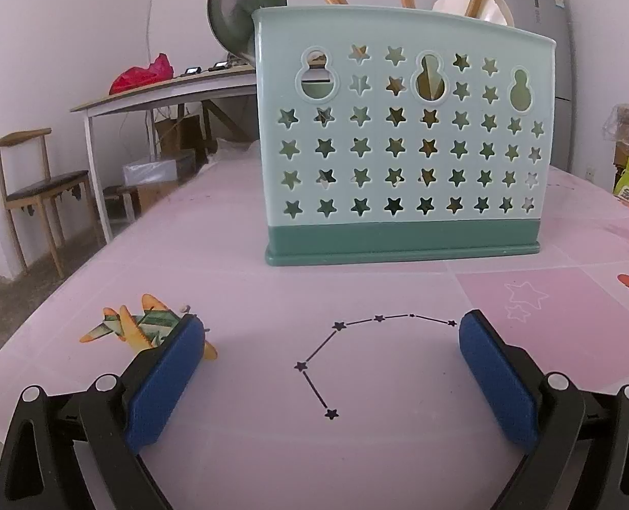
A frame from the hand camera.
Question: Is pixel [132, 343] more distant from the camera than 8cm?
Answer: Yep

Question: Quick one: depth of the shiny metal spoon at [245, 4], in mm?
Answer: 116mm

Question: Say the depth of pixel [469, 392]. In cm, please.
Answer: 8.8cm

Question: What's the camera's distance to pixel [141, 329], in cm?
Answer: 12.3cm

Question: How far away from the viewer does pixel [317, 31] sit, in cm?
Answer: 12.4cm

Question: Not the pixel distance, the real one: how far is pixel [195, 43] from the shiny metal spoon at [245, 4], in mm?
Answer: 2473mm

